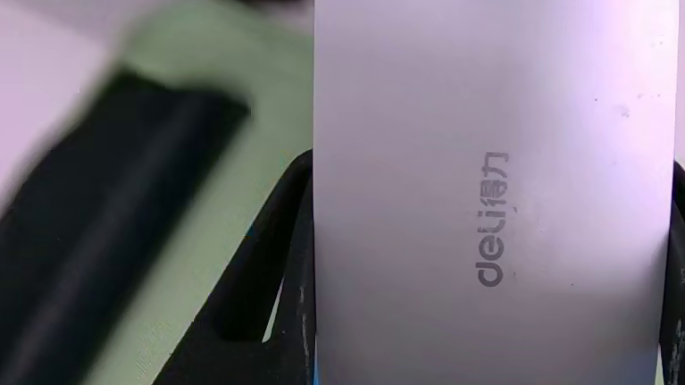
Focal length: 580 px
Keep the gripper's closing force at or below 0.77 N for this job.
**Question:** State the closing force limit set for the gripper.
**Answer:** 0.77 N

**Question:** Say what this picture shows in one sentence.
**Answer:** A close-up of a smooth silvery-white object marked "deli得力" between black gripper parts, with a blurry green and black background.

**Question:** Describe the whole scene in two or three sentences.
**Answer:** A flat, silvery-white object with grey "deli得力" lettering running up its face fills much of the view, with black gripper parts on either side of it. Behind it on the left is a blurry pale green area with a long dark shape on it. The rest of the background is a pale, pinkish-white blur.

**Question:** the depth at the white rounded oblong case at x=494, y=88?
**Answer:** 9.9cm

